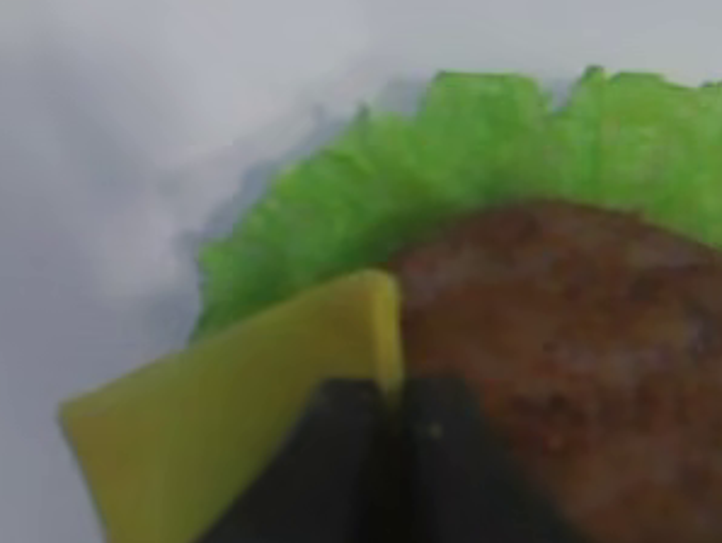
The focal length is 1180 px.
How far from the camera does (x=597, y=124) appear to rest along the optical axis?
0.544 feet

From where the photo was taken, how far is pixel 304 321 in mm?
133

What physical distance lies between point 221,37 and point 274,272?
4.7 centimetres

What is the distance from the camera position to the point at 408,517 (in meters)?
0.10

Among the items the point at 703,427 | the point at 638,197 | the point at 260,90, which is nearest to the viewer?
the point at 703,427

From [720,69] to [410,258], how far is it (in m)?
0.07

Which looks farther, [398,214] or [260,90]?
[260,90]

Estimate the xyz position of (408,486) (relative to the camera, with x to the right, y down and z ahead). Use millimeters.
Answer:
(4, 18, 98)

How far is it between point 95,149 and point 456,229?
0.271ft

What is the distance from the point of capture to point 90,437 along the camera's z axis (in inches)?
5.76

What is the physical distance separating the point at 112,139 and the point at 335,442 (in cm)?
11.9

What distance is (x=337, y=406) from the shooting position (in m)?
0.11

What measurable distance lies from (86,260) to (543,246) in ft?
0.31

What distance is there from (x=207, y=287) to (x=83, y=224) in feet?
0.13

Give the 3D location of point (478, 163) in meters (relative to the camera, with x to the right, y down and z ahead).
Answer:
(0.017, -0.016, 0.171)

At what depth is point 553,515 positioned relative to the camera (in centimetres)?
9.0

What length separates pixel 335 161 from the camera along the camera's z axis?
0.18m

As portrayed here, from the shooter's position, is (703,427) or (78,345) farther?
(78,345)

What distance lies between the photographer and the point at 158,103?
204mm

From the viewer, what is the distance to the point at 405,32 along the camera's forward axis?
7.65 inches

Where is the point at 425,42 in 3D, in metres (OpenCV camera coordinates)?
(0.011, -0.038, 0.194)

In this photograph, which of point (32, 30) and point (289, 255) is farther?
point (32, 30)

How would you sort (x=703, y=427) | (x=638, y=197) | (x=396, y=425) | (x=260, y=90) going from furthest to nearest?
(x=260, y=90) > (x=638, y=197) > (x=703, y=427) > (x=396, y=425)
